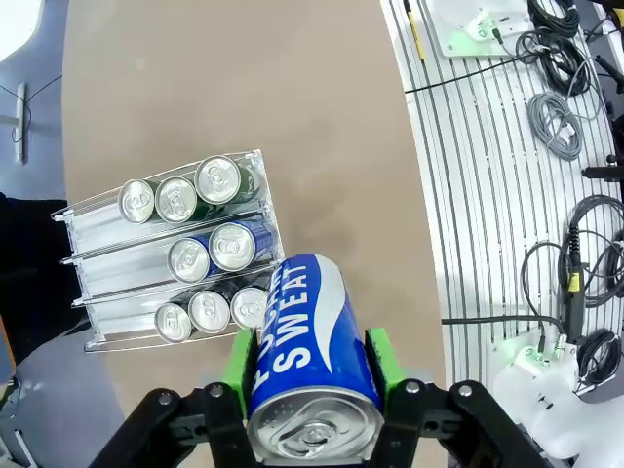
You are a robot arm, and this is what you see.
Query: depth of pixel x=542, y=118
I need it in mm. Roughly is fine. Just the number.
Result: 575
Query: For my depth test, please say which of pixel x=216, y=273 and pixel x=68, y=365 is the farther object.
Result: pixel x=68, y=365
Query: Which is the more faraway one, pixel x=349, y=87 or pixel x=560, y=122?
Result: pixel x=560, y=122
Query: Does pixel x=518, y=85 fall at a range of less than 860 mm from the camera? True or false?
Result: true
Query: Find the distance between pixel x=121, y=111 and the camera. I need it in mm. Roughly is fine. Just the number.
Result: 500
